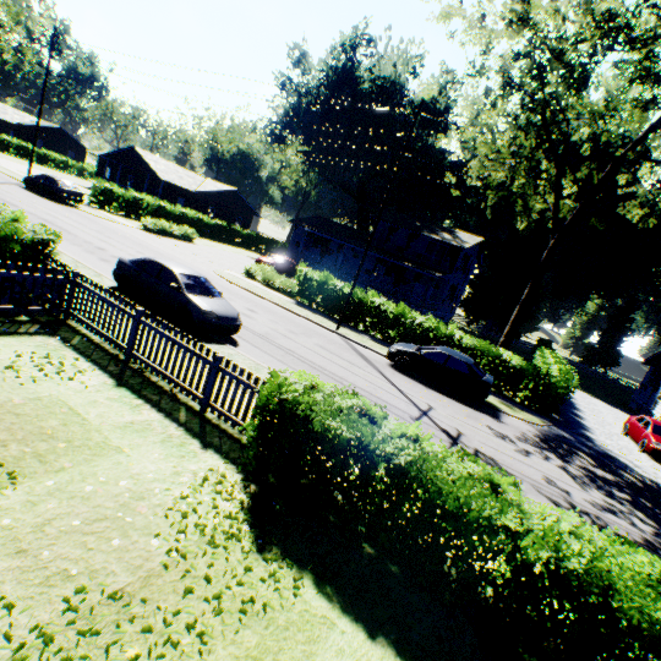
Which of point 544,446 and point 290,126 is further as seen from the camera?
point 290,126

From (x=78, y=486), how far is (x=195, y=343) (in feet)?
11.7

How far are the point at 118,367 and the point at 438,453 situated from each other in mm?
7022

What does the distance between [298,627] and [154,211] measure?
142ft

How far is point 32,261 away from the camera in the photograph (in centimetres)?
1052

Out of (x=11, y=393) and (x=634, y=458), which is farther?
(x=634, y=458)

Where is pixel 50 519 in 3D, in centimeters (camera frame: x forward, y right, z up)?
(465, -323, -221)

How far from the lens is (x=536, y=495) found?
9833 mm

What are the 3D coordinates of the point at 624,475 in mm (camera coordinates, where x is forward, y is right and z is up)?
(14160, 11259, -5558)

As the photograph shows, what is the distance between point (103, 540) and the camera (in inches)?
181

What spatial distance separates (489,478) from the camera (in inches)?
223

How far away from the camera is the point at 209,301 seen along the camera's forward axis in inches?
510

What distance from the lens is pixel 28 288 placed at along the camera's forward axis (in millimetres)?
9399

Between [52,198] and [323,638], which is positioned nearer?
[323,638]

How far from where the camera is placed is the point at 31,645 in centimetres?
337

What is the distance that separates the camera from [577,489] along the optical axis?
36.7 ft

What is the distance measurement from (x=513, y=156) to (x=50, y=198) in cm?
5584

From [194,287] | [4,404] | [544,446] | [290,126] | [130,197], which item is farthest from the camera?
[290,126]

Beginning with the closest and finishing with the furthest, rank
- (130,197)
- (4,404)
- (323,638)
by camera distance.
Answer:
(323,638) < (4,404) < (130,197)

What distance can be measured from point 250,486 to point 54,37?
134ft

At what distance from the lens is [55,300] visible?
32.7 feet

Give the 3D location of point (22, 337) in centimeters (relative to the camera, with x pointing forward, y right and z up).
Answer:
(868, -651, -17)

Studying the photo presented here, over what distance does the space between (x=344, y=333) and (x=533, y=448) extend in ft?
35.1
